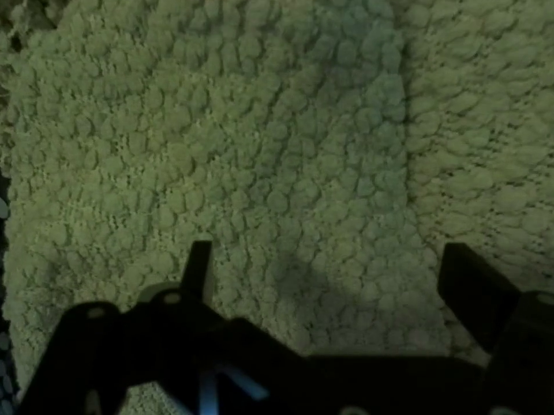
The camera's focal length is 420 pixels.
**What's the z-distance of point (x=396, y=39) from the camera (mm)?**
roughly 178mm

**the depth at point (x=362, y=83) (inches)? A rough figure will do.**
roughly 7in

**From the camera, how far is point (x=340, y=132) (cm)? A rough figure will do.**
roughly 19cm

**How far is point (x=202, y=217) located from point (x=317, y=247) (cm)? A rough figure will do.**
roughly 6cm

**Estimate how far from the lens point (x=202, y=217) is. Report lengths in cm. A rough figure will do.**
roughly 20cm

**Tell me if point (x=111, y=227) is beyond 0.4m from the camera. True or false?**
false

